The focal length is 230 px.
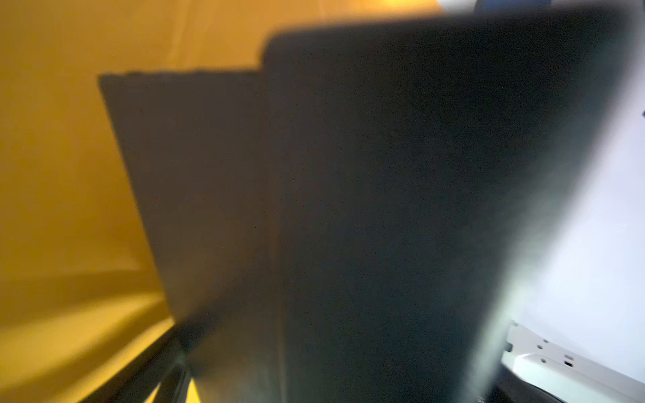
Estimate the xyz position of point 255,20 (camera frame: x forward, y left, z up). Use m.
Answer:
(0.093, 0.025, 0.068)

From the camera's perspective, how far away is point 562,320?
55.3 cm

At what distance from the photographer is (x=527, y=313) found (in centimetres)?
59.2

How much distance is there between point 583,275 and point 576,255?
0.143 ft

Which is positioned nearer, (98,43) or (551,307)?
(98,43)

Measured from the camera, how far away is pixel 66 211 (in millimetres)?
68

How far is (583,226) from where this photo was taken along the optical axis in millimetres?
505

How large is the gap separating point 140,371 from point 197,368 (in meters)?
0.021

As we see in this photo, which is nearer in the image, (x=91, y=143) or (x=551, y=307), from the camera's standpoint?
(x=91, y=143)

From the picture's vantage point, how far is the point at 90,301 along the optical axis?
78mm

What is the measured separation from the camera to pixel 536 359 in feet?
1.081

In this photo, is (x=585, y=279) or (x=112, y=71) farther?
(x=585, y=279)

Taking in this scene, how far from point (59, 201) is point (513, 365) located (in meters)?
0.509

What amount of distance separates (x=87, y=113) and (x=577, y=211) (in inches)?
31.02

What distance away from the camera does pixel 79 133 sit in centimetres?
6.6

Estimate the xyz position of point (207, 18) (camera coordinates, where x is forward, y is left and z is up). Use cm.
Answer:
(8.0, 3.9, 6.0)

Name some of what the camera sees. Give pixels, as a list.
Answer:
- blurred box (401,209)

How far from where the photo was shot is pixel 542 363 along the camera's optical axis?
1.066ft
